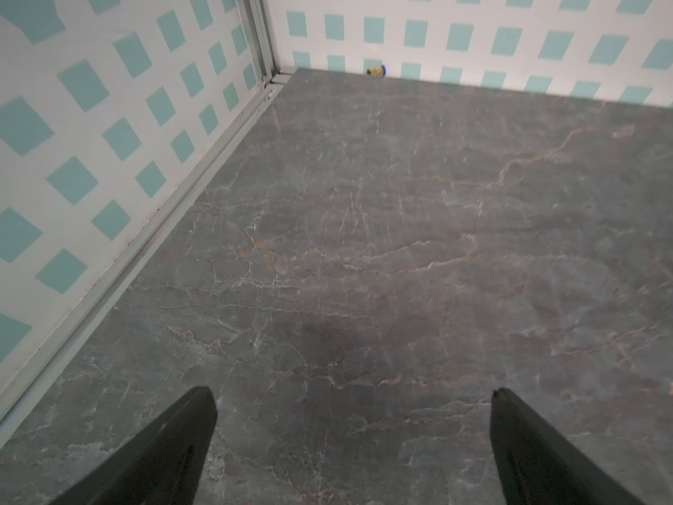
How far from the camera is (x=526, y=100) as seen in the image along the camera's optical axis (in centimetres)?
34.3

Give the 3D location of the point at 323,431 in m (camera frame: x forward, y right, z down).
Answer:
(0.167, -0.007, 0.097)

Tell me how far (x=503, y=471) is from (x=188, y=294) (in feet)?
0.713

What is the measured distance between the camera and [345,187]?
0.904ft

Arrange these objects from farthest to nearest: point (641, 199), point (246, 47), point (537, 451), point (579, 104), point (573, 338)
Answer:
point (246, 47), point (579, 104), point (641, 199), point (573, 338), point (537, 451)

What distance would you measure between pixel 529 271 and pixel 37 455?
1.110ft

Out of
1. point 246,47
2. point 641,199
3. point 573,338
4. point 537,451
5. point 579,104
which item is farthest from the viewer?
point 246,47

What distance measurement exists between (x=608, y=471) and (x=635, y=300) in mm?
116

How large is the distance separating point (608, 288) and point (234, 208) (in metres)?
0.312

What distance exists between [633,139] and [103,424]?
0.526 metres

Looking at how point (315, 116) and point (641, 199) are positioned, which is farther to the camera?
point (315, 116)

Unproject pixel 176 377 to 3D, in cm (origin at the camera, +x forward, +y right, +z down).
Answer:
(19.0, -10.3, 7.6)

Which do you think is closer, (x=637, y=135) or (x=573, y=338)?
(x=573, y=338)

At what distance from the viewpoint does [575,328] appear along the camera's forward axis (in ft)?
0.616

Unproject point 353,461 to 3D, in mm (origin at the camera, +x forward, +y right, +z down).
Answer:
(158, 10, 108)

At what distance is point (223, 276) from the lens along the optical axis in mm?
230

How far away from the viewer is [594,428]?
0.157 m

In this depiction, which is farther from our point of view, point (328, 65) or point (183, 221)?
point (328, 65)

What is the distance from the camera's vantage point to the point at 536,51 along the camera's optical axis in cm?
35.0

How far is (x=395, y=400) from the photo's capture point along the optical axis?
6.81 inches

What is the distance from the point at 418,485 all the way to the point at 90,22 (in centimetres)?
39.9

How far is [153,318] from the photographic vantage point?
214 millimetres

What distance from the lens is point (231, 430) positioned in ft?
0.562
